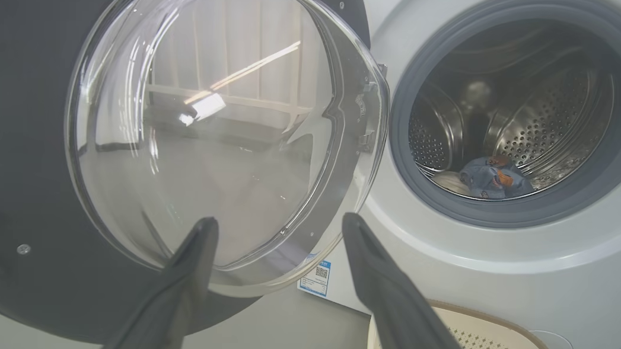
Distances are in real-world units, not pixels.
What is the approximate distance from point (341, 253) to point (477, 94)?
0.51 metres

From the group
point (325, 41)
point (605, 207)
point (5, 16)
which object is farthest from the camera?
point (605, 207)

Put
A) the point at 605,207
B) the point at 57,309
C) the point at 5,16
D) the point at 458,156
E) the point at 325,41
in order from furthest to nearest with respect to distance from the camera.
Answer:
1. the point at 458,156
2. the point at 605,207
3. the point at 325,41
4. the point at 57,309
5. the point at 5,16

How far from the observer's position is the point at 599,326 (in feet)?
1.55

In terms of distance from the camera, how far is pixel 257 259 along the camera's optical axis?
0.33 meters

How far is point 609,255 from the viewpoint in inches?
16.74

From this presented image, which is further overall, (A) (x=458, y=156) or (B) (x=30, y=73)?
(A) (x=458, y=156)

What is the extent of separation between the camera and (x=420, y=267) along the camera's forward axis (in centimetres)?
54.6

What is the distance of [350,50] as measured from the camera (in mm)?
290

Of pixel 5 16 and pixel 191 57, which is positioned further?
pixel 191 57

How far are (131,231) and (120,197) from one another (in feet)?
0.11

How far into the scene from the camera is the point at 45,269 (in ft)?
0.60

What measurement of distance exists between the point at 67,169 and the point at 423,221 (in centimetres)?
51.5

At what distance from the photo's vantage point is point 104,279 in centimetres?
21.9

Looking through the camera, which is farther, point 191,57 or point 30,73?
point 191,57

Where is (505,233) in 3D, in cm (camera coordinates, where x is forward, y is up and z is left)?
(48.9, -9.8, -32.2)

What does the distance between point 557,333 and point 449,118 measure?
1.670 feet

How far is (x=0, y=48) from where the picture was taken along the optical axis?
139mm

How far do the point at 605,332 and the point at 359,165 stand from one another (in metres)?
0.53

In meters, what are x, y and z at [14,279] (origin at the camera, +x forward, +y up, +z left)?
(0.173, -0.072, 0.202)

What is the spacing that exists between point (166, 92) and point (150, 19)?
0.05m

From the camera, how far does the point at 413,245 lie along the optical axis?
538 mm

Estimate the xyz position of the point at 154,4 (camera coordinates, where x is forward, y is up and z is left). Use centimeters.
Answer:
(18.4, 11.1, 10.1)
